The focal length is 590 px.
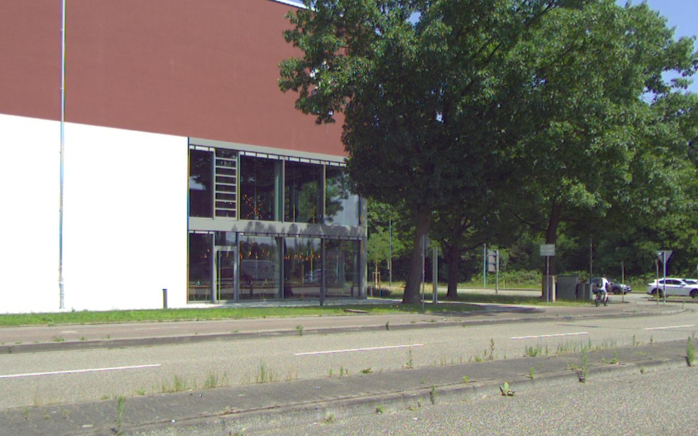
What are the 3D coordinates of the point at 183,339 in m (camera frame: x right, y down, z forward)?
(-3.82, 2.68, 13.02)

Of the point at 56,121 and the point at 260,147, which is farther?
the point at 260,147

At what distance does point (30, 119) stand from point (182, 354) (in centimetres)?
1644

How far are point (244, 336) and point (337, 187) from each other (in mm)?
27980

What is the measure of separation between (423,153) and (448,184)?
11.0ft

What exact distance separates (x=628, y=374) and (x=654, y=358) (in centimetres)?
121

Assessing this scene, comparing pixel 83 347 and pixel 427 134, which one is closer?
pixel 83 347

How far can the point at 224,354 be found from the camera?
9.96 m

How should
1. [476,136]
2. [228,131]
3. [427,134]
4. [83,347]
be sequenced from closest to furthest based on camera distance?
[83,347] → [427,134] → [476,136] → [228,131]

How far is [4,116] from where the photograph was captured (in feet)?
70.2

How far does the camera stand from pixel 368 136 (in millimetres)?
22439

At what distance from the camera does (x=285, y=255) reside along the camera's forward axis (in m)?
35.1

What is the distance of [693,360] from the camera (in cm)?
934

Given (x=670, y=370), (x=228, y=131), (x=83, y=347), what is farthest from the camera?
(x=228, y=131)

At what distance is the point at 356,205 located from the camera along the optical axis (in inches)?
1253

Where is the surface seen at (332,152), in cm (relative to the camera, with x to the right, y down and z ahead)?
(-92, -323, 3046)

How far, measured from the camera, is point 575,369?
25.2 ft

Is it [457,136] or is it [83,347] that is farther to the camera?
[457,136]

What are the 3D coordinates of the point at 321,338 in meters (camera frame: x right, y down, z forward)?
(-0.65, 2.61, 13.06)

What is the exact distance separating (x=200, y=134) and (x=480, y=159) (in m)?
12.2

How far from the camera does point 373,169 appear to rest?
2740 centimetres

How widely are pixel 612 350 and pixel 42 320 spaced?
1278cm

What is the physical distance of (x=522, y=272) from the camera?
270 ft
